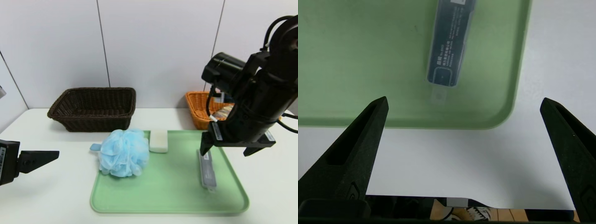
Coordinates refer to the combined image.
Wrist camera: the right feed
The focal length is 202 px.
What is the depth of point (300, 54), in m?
0.223
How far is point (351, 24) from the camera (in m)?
0.207
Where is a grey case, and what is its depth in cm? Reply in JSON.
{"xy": [450, 46], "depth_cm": 20.0}
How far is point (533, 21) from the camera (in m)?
0.202
